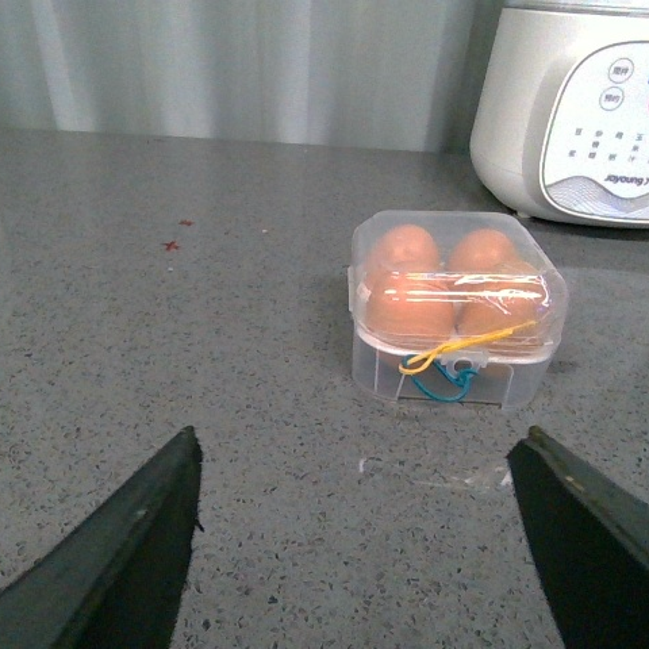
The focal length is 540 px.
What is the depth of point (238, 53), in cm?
65.3
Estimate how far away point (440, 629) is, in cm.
17.1
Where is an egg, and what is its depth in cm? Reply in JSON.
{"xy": [486, 246], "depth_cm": 28.8}
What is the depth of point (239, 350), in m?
0.296
